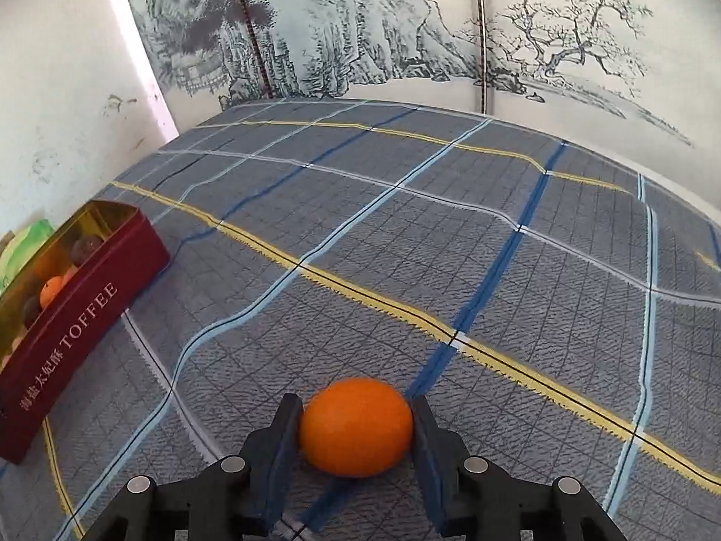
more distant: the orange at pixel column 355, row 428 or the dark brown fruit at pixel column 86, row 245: dark brown fruit
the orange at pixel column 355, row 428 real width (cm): 3.8
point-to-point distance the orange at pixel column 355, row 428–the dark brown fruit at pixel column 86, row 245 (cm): 31.1
